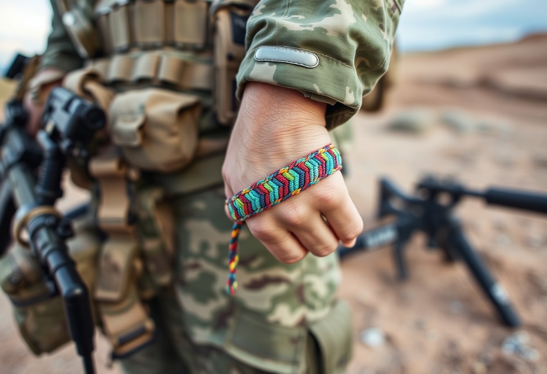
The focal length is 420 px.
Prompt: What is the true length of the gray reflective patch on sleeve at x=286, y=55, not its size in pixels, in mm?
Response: 43 mm

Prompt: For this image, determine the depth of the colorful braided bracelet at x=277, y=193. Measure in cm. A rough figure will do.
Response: 28 cm

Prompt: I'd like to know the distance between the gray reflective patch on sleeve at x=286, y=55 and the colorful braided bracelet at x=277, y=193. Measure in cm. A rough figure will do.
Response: 9 cm

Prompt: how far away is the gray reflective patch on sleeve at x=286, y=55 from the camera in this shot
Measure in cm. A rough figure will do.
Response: 28 cm

